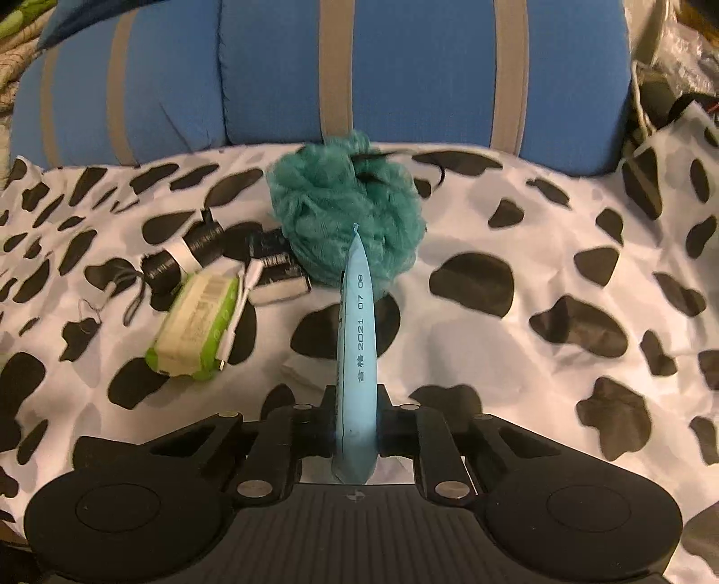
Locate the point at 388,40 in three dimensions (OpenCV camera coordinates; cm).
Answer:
(4.1, -33.4, 31.3)

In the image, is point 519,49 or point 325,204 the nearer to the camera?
point 325,204

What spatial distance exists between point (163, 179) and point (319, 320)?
380 mm

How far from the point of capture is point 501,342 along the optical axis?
0.708 feet

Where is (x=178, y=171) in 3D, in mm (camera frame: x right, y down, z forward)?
(-272, -218, 435)

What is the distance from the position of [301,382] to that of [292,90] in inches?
15.13

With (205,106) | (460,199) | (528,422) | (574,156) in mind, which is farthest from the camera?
(205,106)

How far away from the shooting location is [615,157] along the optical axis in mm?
329

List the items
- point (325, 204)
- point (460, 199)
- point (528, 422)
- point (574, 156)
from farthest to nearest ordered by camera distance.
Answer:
point (574, 156), point (460, 199), point (325, 204), point (528, 422)

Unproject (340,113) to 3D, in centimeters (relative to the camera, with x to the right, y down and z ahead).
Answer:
(-1.8, -26.2, 38.9)

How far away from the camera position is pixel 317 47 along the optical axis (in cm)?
33.3

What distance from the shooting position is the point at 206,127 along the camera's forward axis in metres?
0.434

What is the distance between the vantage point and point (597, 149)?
1.086 ft

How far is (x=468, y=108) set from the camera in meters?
0.348

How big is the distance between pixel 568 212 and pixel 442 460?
33.7 centimetres

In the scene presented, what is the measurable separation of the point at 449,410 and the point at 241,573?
0.561ft

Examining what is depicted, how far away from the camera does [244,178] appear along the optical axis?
394 mm

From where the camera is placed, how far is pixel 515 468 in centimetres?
6.0

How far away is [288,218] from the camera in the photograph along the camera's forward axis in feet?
0.745

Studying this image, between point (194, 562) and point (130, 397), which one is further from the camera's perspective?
point (130, 397)

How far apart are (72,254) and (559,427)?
0.530m

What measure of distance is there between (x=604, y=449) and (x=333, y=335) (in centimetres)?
20.7

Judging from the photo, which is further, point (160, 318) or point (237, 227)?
point (237, 227)
